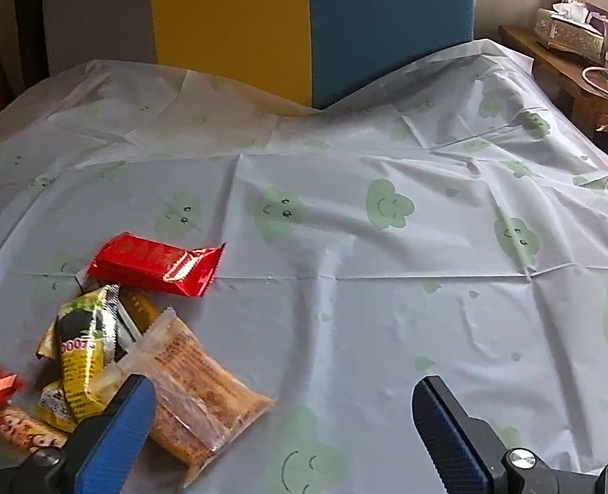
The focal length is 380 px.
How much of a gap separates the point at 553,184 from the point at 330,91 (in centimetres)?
59.0

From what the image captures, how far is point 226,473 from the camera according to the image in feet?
0.608

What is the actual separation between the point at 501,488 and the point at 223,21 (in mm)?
920

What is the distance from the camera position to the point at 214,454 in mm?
182

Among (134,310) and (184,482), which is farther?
(134,310)

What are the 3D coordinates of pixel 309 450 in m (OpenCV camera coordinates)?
(0.004, 0.117, 0.196)

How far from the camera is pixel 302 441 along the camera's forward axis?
200 mm

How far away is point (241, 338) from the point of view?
0.252 m

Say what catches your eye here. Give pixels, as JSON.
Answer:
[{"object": "orange clear-wrapped packet", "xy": [204, 399]}]

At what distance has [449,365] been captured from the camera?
23.1 centimetres

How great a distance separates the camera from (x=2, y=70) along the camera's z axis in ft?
3.457

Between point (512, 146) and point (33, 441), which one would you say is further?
point (512, 146)

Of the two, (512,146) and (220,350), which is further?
(512,146)

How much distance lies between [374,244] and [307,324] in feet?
0.304

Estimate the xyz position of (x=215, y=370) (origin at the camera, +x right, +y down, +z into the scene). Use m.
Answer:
(-0.050, 0.071, 0.206)

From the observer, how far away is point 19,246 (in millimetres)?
318

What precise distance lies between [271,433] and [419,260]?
0.174 meters

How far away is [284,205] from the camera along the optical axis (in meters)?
0.343
